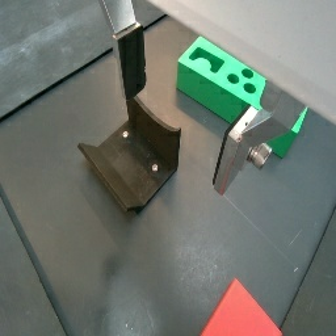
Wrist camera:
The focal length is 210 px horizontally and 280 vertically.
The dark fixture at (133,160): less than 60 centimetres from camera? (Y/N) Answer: Y
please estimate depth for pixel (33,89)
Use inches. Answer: 16.0 inches
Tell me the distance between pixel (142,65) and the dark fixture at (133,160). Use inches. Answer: 7.2 inches
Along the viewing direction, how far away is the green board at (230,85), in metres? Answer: 0.362 metres
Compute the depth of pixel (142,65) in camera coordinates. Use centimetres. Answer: 17.1 centimetres
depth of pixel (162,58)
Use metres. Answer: 0.478 metres
